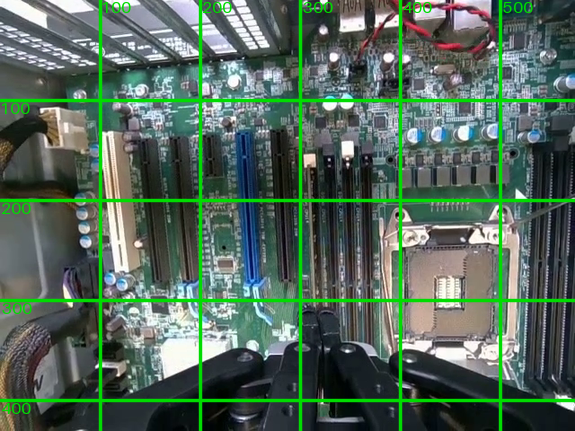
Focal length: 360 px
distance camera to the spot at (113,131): 22.1 cm
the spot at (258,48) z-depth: 19.3 cm
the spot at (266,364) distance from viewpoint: 10.8 cm
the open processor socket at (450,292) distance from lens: 20.8 cm
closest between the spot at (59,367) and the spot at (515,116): the spot at (515,116)
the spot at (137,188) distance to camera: 22.2 cm
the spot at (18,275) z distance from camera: 19.4 cm
